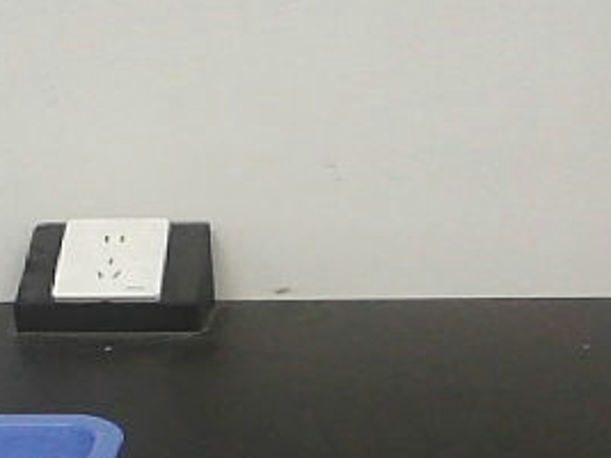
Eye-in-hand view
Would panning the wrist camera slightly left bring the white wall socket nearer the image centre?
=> yes
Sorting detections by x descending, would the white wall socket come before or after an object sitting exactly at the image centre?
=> after
